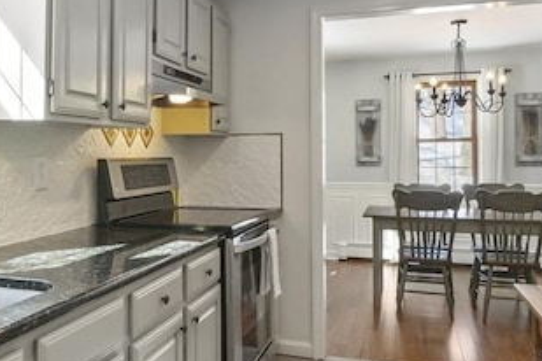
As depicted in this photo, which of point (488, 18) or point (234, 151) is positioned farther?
point (488, 18)

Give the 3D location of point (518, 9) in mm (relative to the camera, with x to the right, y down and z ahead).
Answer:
(1929, -1362, 4651)

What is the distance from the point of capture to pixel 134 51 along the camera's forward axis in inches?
90.3

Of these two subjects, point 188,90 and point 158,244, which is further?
point 188,90

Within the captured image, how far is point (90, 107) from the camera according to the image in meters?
1.99

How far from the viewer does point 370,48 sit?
20.1 ft

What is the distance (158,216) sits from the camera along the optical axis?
295 cm

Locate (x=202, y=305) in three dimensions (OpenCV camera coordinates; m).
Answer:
(-0.28, 0.49, 2.21)

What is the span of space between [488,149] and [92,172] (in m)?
5.07

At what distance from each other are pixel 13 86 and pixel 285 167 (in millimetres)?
2031

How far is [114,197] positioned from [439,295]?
11.4 ft

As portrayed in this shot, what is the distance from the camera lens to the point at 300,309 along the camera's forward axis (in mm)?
3562

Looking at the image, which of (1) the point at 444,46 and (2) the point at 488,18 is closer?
(2) the point at 488,18

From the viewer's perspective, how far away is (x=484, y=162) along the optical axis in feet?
21.4

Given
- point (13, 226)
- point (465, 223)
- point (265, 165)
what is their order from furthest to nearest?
1. point (465, 223)
2. point (265, 165)
3. point (13, 226)

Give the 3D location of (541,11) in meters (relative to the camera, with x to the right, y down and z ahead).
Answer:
(2.15, -1.37, 4.76)

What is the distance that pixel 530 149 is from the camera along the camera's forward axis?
254 inches

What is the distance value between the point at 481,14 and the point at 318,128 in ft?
7.46

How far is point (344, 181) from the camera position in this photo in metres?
6.92

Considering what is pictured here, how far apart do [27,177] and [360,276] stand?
14.5 ft

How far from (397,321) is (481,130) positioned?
3001mm

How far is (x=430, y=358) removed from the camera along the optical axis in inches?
144

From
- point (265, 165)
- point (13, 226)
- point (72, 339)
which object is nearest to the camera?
point (72, 339)
